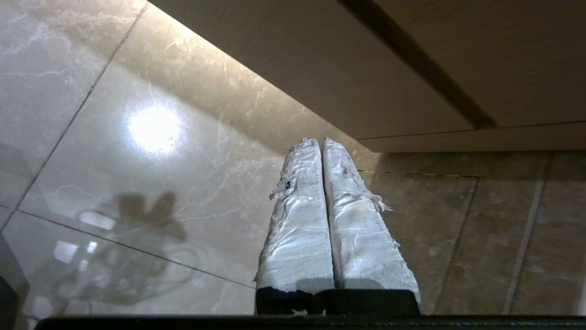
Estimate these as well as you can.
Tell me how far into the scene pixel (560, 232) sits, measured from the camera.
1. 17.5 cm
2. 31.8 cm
2

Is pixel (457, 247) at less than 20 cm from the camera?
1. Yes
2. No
2

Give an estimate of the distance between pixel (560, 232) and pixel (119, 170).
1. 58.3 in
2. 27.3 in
2

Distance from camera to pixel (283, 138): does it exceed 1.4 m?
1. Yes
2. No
2

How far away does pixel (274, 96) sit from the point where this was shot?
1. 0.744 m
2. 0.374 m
1

